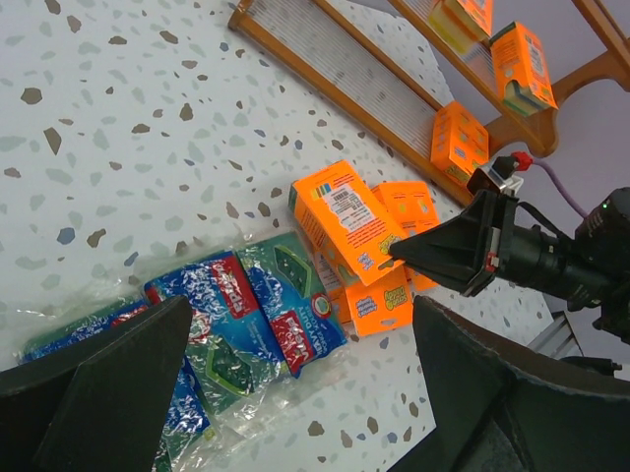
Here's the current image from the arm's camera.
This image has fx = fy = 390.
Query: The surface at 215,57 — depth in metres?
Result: 0.478 m
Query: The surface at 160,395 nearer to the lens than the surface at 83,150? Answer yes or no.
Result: yes
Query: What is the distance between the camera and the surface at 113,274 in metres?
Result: 0.330 m
